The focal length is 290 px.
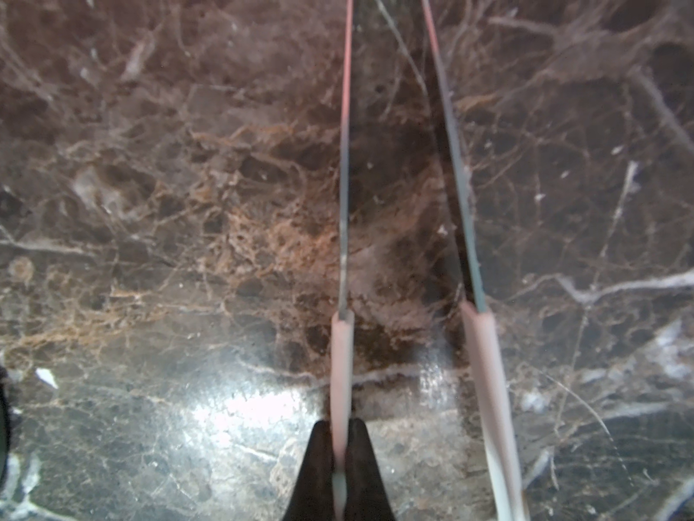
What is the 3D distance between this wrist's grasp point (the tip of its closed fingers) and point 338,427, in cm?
0.9

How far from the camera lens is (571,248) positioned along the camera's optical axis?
0.090 m

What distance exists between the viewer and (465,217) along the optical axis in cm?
8.7

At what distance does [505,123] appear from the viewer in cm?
8.2

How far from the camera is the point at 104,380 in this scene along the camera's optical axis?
0.322 feet

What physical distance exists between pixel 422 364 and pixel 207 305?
2.87 inches

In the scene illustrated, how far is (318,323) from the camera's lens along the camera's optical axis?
0.094 metres

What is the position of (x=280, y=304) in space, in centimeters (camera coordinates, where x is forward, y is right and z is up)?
(9.3, -2.2, -1.3)

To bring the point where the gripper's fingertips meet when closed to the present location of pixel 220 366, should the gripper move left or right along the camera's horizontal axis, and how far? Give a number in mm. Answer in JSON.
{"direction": "left", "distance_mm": 40}

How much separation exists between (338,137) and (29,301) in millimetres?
113

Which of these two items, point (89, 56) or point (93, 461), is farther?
point (93, 461)

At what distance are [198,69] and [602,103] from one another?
10.9 centimetres

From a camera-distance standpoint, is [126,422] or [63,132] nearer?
[63,132]

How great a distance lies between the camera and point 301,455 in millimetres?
105

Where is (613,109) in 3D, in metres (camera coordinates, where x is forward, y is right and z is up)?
(0.082, 0.071, 0.038)

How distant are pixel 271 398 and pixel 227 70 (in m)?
0.096

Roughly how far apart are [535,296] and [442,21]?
7.7 centimetres

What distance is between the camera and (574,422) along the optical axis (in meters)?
0.102

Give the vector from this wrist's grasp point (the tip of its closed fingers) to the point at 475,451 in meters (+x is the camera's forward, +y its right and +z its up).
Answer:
(0.010, 0.049, -0.011)

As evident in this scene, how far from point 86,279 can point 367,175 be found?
9.5cm

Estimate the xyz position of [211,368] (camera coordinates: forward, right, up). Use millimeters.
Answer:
(97, -47, -35)

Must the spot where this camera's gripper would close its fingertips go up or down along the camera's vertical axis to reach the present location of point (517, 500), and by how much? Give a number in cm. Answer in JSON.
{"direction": "down", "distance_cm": 2.4}

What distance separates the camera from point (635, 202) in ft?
0.285

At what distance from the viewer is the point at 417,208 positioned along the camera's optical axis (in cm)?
8.7

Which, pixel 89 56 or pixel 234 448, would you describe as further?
pixel 234 448
